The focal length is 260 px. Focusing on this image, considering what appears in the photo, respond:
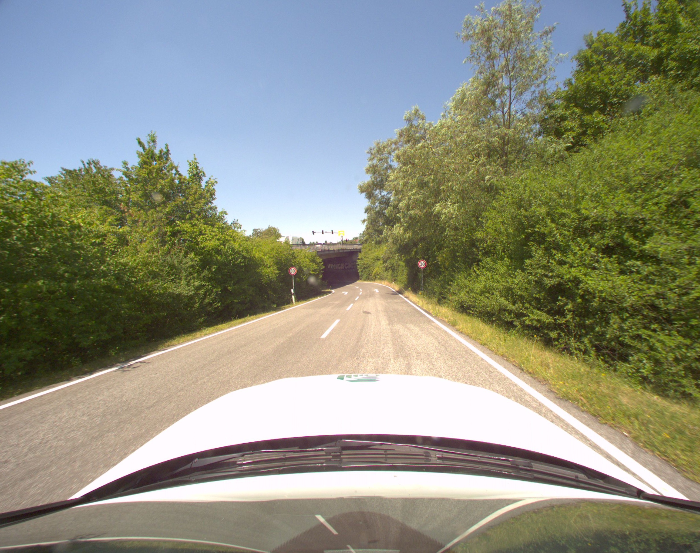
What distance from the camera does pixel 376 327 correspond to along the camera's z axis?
8.00 metres

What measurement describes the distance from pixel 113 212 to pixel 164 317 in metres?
5.08

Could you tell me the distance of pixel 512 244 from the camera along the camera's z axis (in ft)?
22.0

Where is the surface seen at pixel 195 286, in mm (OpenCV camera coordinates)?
(-6442, 462, 10586)

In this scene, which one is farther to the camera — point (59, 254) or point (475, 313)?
point (475, 313)

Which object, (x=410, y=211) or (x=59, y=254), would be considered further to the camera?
(x=410, y=211)

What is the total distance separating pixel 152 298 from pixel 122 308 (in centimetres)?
201

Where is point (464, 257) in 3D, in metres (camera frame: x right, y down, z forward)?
(4.48, -0.71, 10.72)

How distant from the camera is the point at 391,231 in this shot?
1950 centimetres

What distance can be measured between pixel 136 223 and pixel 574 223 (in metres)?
14.5

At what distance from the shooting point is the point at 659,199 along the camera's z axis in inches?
142

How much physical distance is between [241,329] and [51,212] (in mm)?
4997

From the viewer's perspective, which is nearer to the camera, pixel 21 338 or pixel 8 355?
pixel 8 355

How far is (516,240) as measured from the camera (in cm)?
603

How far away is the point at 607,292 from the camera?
382cm

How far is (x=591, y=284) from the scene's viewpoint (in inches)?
158

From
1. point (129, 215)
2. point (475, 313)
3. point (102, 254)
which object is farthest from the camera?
point (129, 215)

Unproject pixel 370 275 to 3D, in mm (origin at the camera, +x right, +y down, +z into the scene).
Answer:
(2945, 134, 48867)

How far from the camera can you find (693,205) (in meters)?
3.32

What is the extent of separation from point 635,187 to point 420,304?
9467mm

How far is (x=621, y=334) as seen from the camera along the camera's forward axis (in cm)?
378

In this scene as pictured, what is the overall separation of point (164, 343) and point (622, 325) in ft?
31.1

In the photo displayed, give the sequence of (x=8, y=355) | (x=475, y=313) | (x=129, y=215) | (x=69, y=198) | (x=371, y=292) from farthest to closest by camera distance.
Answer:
(x=371, y=292)
(x=129, y=215)
(x=475, y=313)
(x=69, y=198)
(x=8, y=355)
